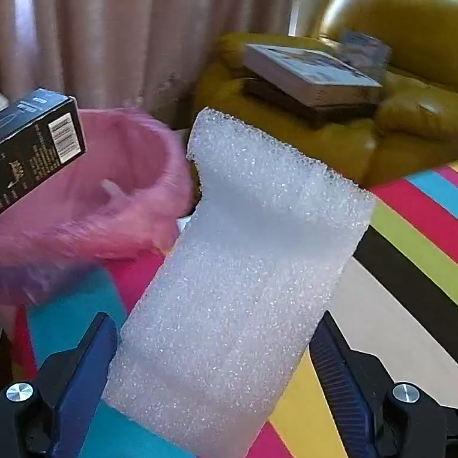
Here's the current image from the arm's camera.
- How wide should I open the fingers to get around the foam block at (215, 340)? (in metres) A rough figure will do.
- 0.05 m
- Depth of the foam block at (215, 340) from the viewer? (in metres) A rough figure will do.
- 0.11 m
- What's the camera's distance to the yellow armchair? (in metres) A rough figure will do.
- 1.06 m
